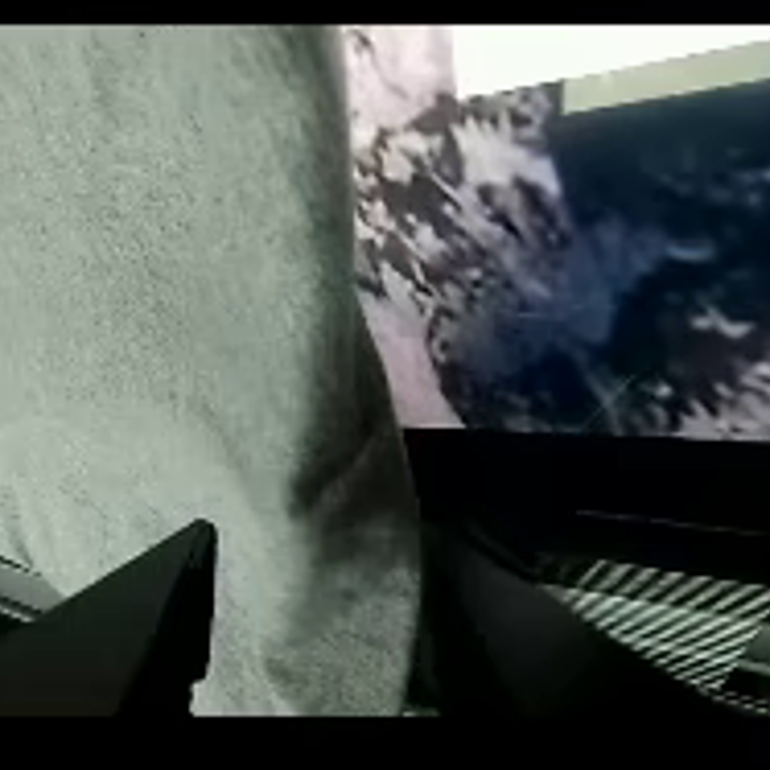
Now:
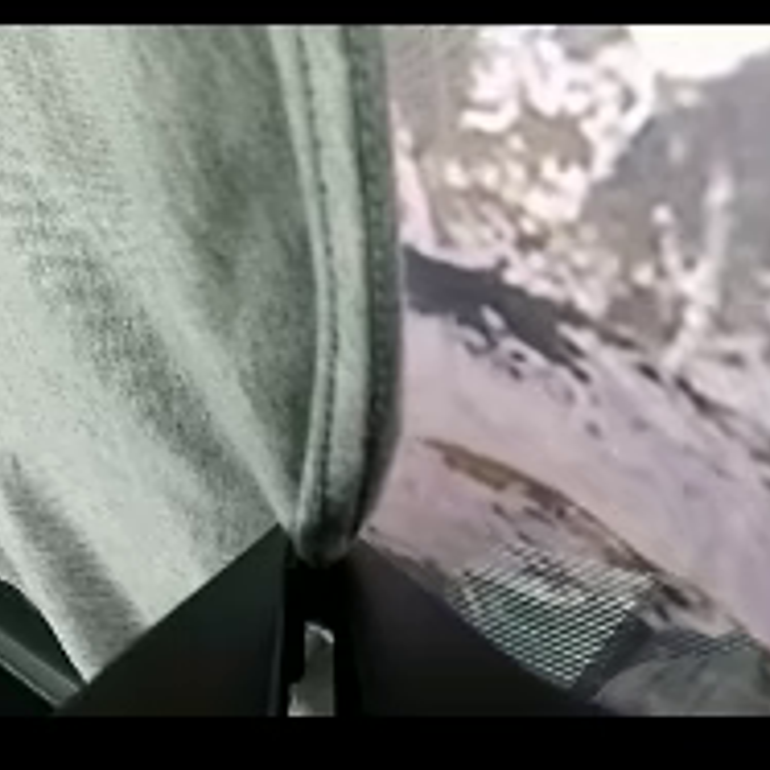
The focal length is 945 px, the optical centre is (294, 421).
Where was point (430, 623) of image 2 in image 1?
on the gripper
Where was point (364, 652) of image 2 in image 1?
on the gripper
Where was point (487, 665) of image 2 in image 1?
on the gripper
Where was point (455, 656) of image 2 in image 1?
on the gripper
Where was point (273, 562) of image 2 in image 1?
on the gripper
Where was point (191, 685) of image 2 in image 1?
on the gripper
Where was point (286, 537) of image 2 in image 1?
on the gripper
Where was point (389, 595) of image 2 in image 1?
on the gripper
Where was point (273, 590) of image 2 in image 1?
on the gripper
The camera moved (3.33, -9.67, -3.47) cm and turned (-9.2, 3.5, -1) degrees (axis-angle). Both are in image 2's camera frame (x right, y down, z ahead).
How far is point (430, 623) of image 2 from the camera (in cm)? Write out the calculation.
In image 1: it moves with the camera, so can't triangulate
Depth by eye ≈ 11.9 cm
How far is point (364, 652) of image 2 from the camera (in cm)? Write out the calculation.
In image 1: it moves with the camera, so can't triangulate
Depth by eye ≈ 11.5 cm
